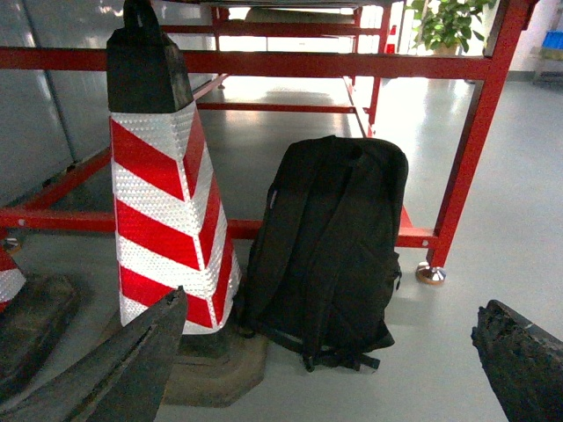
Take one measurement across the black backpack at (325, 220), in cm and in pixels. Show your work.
True span ≈ 47.3 cm
Endpoints: (310, 370), (335, 136)
Span in pixels = √((335 - 310)² + (370 - 136)²) = 235 px
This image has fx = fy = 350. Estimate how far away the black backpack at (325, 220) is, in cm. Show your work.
Distance = focal length × true span / span in pixels = 350 × 47.3 / 235 = 70.4 cm
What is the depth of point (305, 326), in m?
0.720
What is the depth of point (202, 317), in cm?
66.7
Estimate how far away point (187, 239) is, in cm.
59.5
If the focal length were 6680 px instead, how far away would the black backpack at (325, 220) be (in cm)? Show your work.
Distance = focal length × true span / span in pixels = 6680 × 47.3 / 235 = 1344.5 cm
